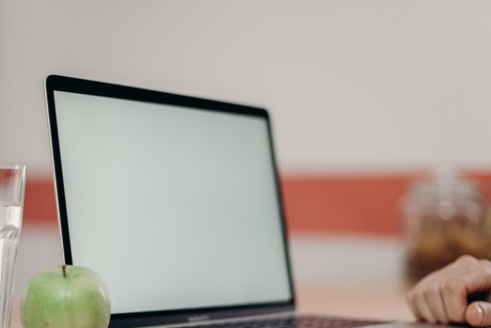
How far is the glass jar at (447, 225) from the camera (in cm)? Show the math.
Opposite edges: (441, 167), (441, 267)
Actual size ≈ 22.6 cm
Apparent size = 267 - 167 = 100 px
Focal length ≈ 780 px
Distance from the camera = focal length * actual size / apparent size = 780 * 22.6 / 100 = 176.3 cm
